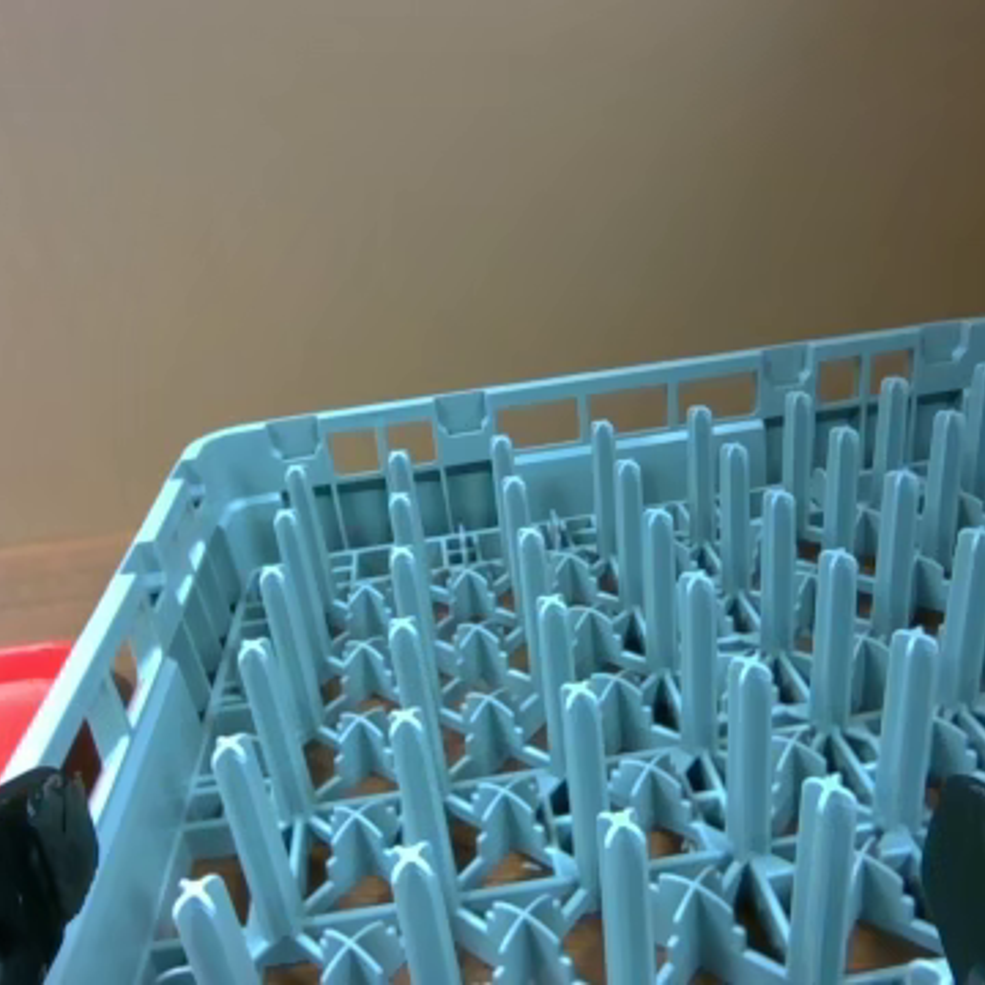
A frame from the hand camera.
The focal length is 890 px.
How deep is the large grey pegged dishwasher rack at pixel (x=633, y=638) relative to the fingertips, in the gripper's pointing direction? Roughly is fine.
11 inches
Is the large grey pegged dishwasher rack located on the left relative to the gripper in this image?
nope
